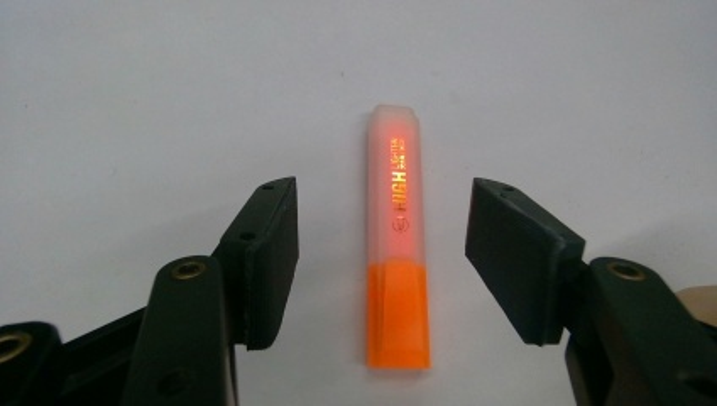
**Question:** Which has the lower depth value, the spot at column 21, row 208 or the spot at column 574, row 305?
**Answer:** spot at column 574, row 305

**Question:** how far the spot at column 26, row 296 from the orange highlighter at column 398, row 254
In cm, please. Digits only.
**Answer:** 14.7

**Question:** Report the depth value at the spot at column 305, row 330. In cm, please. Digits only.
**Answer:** 14.9

